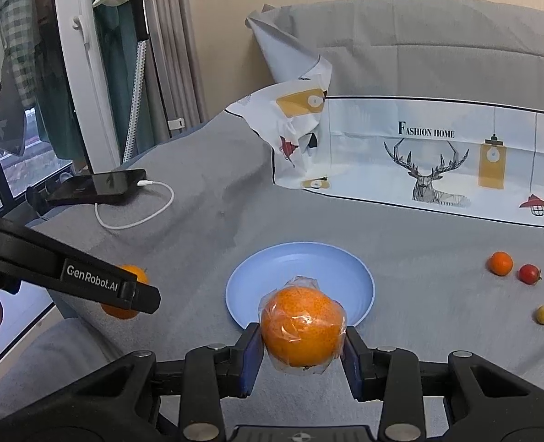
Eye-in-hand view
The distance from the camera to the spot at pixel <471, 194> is 61.5 centimetres.
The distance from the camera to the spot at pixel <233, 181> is 56.9 centimetres.
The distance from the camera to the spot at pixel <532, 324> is 33.4 centimetres.
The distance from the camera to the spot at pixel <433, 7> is 56.7 centimetres.
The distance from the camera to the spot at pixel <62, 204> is 42.7 centimetres.
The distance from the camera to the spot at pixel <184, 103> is 108.0 centimetres.
